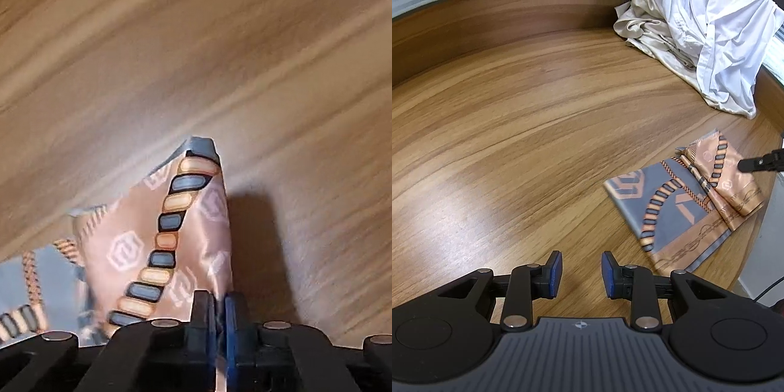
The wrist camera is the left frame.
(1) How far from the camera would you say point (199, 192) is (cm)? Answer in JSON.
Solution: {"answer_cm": 16.1}
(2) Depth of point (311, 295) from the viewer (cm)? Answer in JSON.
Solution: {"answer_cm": 18.2}
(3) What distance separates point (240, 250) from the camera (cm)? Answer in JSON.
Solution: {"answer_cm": 20.3}
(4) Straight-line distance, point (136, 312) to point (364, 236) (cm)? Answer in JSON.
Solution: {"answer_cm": 9.0}
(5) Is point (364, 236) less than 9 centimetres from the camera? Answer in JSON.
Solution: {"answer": false}
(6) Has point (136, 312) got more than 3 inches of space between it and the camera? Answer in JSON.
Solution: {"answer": true}
